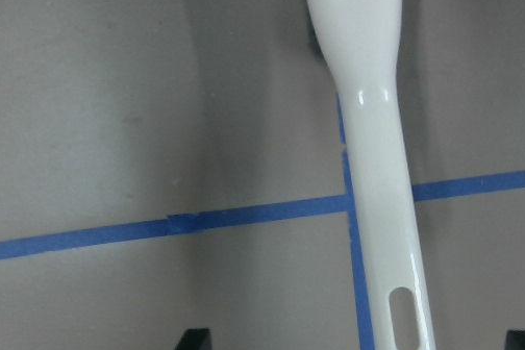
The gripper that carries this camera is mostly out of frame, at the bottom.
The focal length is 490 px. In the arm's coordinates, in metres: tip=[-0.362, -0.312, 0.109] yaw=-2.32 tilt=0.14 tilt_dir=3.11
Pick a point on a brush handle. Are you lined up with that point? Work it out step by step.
Brush handle: at (356, 10)
Spot straight below the gripper: (328, 230)
Offset right in the picture ~ 0.007 m
Offset up in the picture ~ 0.106 m
Picture right, in the arm's axes = (cos(yaw), sin(yaw)) = (cos(-2.32), sin(-2.32)) = (-0.681, -0.732)
Picture up, in the arm's axes = (-sin(yaw), cos(yaw)) = (0.732, -0.681)
Move = offset right * picture right + offset up * picture up = 0.007 * (-0.681, -0.732) + 0.106 * (0.732, -0.681) = (0.073, -0.077) m
Target = tip + move = (-0.362, -0.312) + (0.073, -0.077) = (-0.289, -0.389) m
Distance to move = sqrt(0.073**2 + (-0.077)**2) = 0.106 m
Lined up (within 0.02 m)? 0.106 >= 0.02, so no
